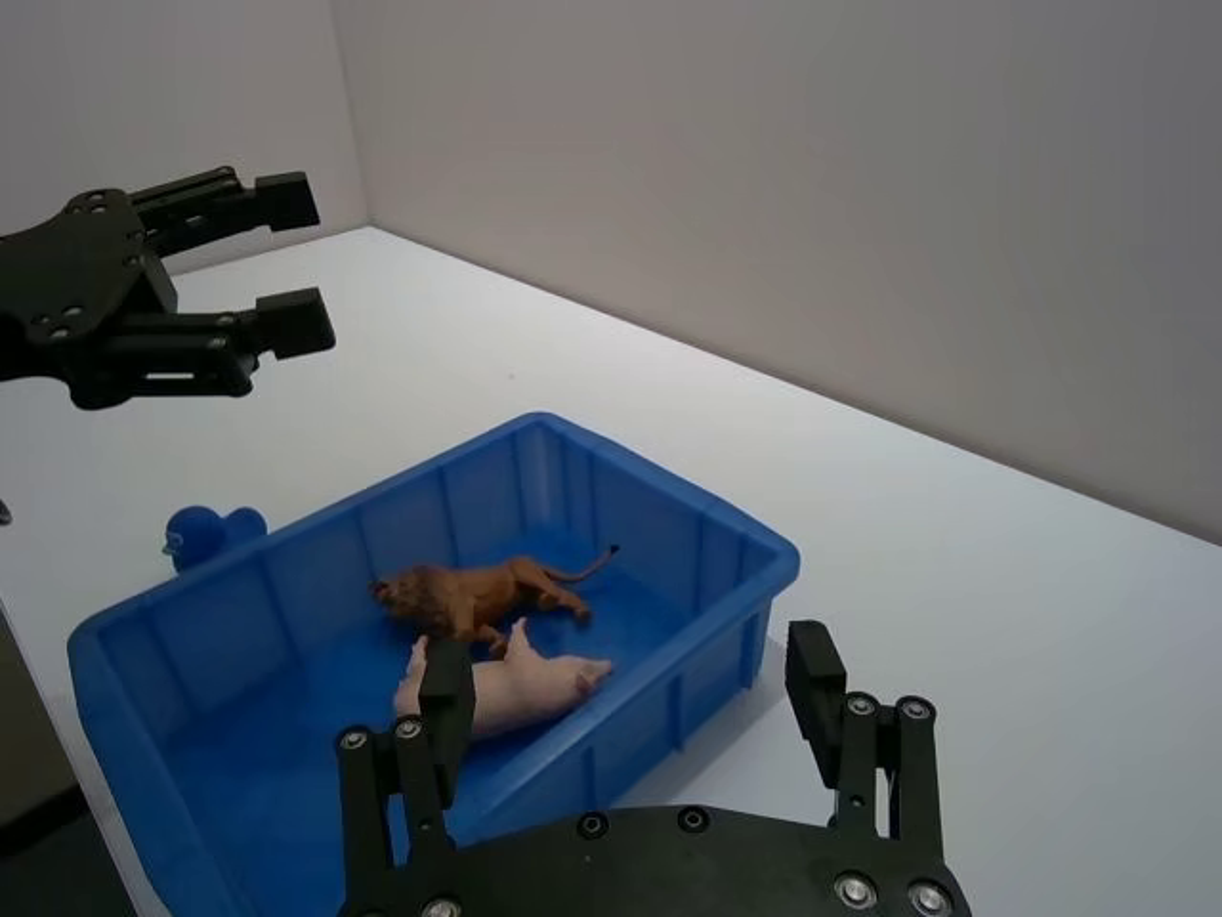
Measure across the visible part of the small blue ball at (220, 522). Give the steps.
Physical span ~ 5.0 cm
Opposite edges: (165, 548), (253, 508)
Apparent span = sqrt((253 - 165)**2 + (548 - 508)**2) = 97 px
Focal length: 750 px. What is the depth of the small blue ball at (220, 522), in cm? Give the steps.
Distance = focal length * physical span / apparent span = 750 * 5.0 / 97 = 38.7 cm
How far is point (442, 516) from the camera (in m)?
0.39
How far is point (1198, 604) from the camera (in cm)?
37.6
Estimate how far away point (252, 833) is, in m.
0.29
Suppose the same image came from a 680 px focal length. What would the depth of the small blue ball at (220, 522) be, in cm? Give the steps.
Distance = focal length * physical span / apparent span = 680 * 5.0 / 97 = 35.1 cm
